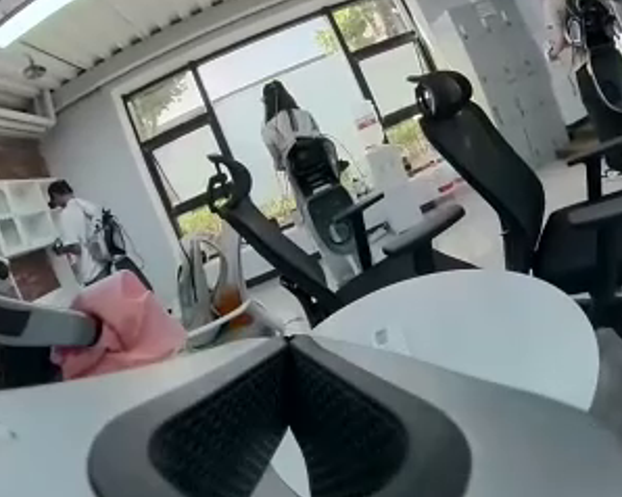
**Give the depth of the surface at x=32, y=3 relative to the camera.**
roughly 1125 mm

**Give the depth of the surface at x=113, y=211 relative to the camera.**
roughly 3310 mm

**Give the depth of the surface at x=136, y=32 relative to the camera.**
roughly 2530 mm

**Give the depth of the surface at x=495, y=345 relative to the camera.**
roughly 417 mm

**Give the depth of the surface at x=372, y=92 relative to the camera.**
roughly 3393 mm

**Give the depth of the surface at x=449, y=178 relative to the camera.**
roughly 3143 mm

